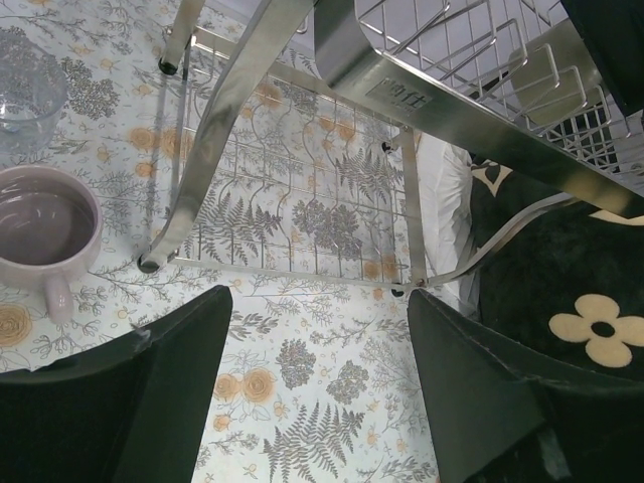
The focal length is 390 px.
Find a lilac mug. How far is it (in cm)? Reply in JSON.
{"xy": [50, 213], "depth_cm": 38.8}
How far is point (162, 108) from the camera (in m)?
0.488
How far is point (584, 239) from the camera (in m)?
0.583
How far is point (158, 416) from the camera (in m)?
0.087
